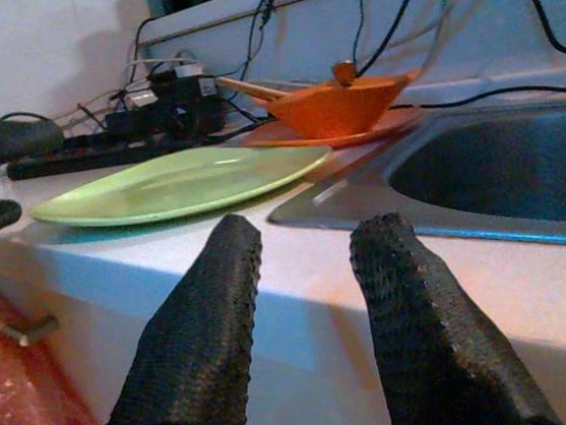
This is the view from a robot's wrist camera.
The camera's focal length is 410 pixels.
Question: What distance separates the surface at (122, 424) from the camera?
Answer: About 5.7 centimeters.

Question: What distance separates the surface at (32, 356) from the camera?
Answer: About 37.4 centimeters.

Question: What distance separates the surface at (254, 34) from the camera?
Answer: About 71.4 centimeters.

Question: What distance separates the surface at (244, 20) from the camera?
Answer: About 71.8 centimeters.

Question: What distance separates the surface at (381, 324) from the camera?
Answer: About 8.5 centimeters.

Question: What distance separates the surface at (236, 347) from the camera?
Answer: About 6.5 centimeters.

